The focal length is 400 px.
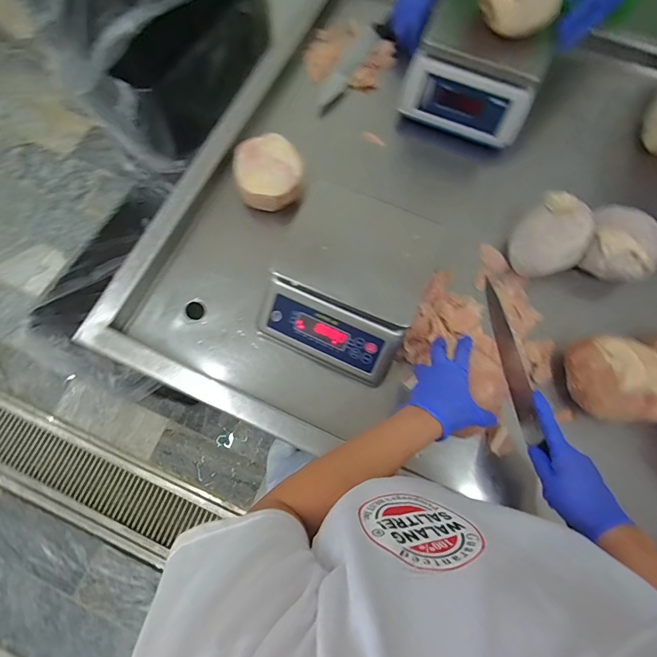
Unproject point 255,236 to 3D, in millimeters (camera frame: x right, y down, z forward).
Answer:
(-133, -169, 724)

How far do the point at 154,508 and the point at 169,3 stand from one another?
4.668 feet

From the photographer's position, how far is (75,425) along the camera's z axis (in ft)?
4.611

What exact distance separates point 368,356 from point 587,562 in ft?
1.201

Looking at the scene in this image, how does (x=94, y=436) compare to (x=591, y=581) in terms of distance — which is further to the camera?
(x=94, y=436)

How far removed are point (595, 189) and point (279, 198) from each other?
73.3 cm

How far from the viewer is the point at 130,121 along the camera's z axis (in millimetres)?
999

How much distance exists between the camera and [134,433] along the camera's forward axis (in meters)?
1.395

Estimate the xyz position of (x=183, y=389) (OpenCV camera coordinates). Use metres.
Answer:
(-0.220, 0.092, 0.599)

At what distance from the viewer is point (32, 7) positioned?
87.6cm

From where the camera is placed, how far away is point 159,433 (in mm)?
1398

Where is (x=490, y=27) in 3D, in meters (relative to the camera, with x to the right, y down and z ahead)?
(0.285, -0.530, 0.696)

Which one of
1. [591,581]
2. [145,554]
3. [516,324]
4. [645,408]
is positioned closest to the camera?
[591,581]

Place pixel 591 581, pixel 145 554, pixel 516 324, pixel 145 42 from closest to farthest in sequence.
1. pixel 591 581
2. pixel 516 324
3. pixel 145 42
4. pixel 145 554

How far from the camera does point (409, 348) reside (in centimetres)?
65.3

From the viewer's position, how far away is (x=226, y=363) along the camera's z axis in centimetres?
66.3

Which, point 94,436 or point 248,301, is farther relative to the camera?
point 94,436

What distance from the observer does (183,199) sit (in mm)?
697

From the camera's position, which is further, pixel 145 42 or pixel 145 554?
pixel 145 554

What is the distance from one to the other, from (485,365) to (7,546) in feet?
5.220

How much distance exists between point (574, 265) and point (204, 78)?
103.3 centimetres

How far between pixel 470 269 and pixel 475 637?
60.2cm

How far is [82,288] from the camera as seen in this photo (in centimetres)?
107.8
